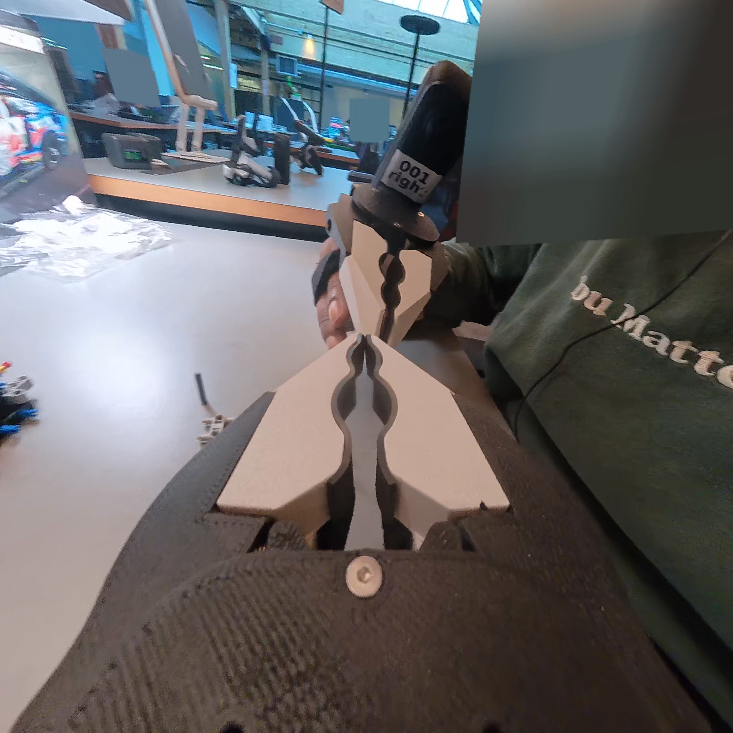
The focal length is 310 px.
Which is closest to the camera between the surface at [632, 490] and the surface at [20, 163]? surface at [632, 490]
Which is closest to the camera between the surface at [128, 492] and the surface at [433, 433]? surface at [433, 433]
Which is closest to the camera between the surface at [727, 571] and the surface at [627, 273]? surface at [727, 571]
